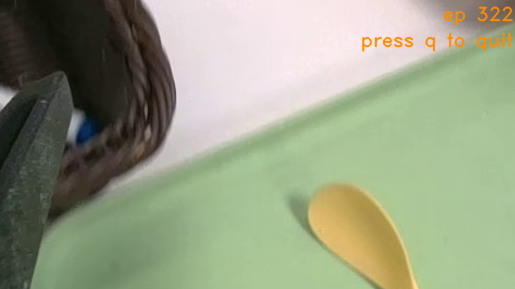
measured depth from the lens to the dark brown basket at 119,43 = 9.7 inches.
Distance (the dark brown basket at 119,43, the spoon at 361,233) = 5.6 inches.
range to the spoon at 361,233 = 11.6 inches.
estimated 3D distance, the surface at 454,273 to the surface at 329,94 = 4.5 inches.
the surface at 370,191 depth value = 12.5 inches.
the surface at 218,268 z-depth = 11.8 inches.
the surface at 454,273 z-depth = 11.9 inches.
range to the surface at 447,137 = 13.1 inches.
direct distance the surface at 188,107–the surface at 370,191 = 4.3 inches.
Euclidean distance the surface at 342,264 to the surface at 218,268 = 2.3 inches.
